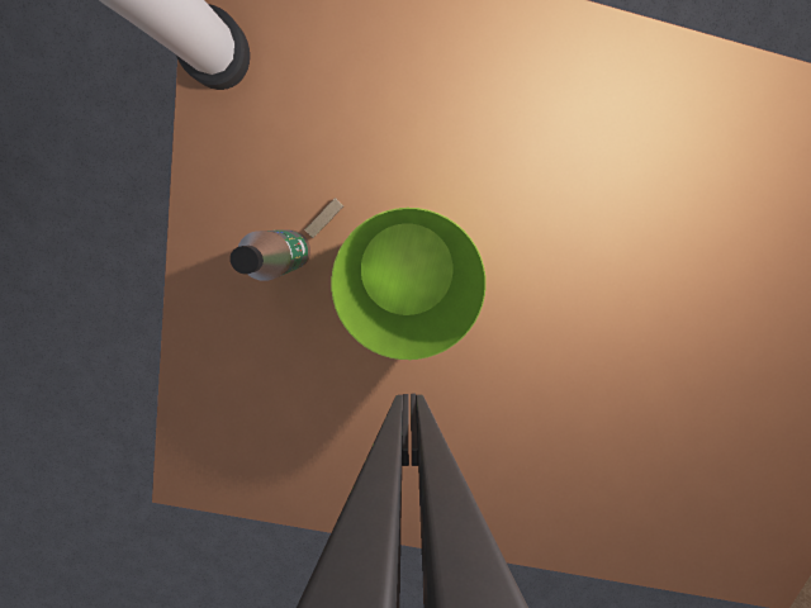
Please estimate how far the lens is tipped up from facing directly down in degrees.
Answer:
~13 deg
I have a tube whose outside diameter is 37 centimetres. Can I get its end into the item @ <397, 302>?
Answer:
no
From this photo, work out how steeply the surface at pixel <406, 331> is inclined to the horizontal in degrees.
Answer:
~83 deg
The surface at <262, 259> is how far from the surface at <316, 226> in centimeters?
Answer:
~14 centimetres
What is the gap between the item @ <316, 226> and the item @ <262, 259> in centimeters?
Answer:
~1 centimetre
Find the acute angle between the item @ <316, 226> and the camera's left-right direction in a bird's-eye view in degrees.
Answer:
~44 deg
